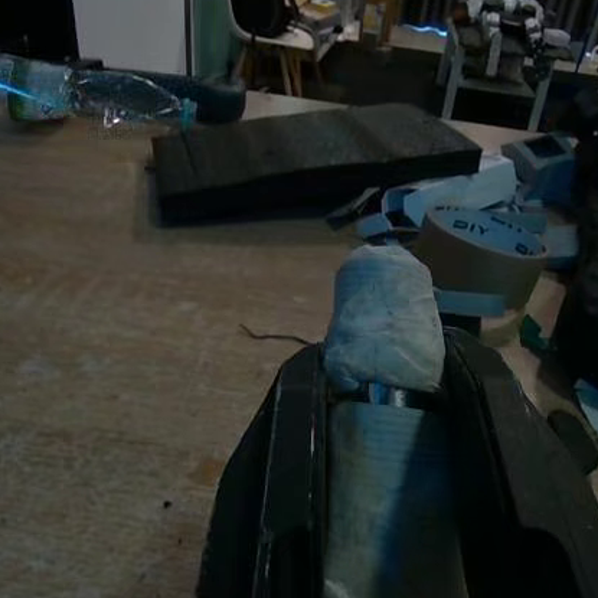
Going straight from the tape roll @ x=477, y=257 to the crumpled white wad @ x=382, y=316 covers 218 mm.
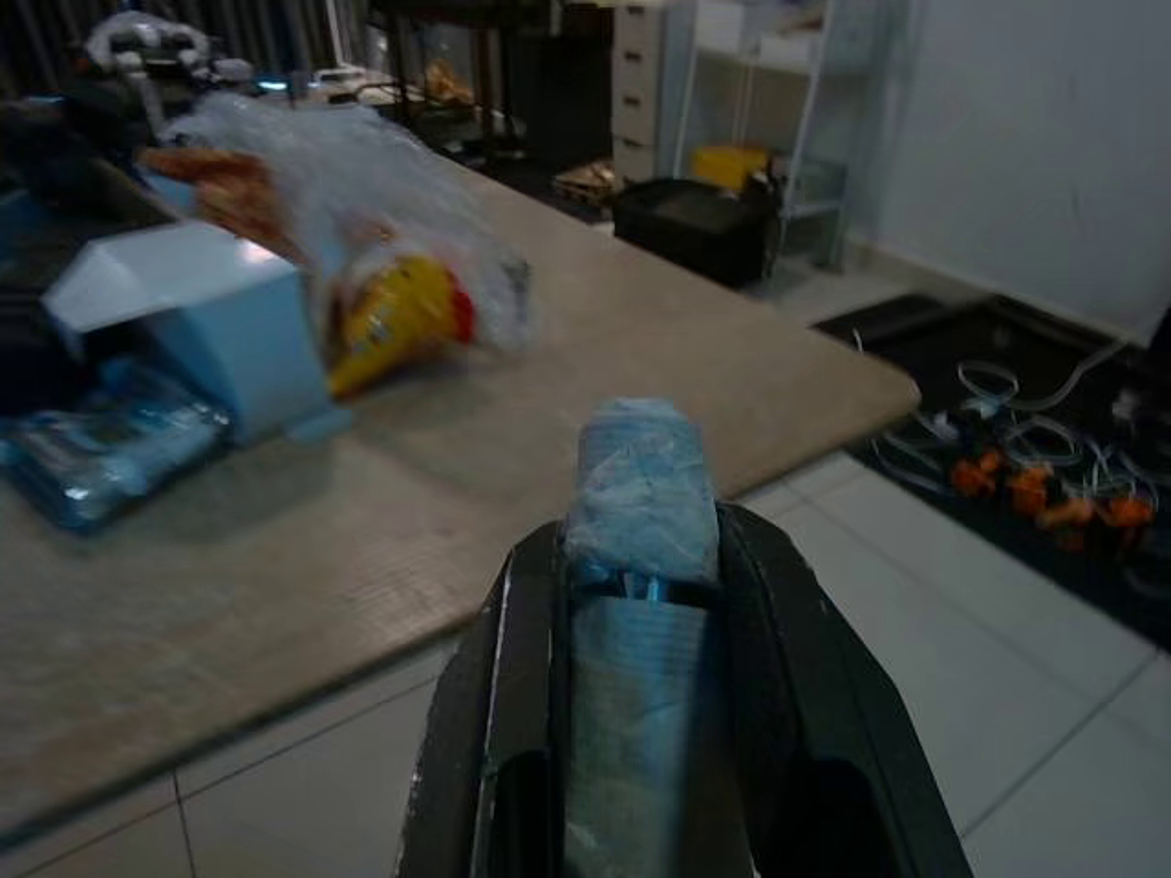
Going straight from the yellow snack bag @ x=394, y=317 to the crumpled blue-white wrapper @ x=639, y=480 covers 289 mm.
